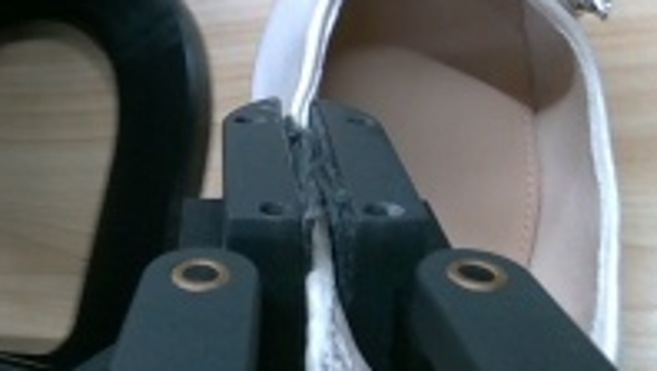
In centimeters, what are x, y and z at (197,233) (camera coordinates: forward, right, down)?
(9.0, -1.7, 0.6)

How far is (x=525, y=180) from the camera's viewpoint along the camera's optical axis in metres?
0.18

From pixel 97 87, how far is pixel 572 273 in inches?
8.77

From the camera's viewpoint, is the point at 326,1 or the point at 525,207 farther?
the point at 525,207

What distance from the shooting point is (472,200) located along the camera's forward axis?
0.18 meters

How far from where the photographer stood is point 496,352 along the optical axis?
0.06 metres

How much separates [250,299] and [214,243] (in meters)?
0.02

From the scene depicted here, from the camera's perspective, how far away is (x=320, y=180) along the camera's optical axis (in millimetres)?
99

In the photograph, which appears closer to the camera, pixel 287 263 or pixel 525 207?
pixel 287 263

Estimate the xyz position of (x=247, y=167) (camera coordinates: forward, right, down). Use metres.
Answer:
(0.092, -0.011, -0.002)

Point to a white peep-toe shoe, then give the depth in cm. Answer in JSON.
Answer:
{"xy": [466, 107], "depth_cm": 18.1}

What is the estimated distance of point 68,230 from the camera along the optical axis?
0.29m

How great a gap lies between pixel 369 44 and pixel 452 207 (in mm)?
44

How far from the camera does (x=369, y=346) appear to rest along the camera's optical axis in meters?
0.09

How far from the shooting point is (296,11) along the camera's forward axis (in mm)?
145

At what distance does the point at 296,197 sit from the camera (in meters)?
0.09

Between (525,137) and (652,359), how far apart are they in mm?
63
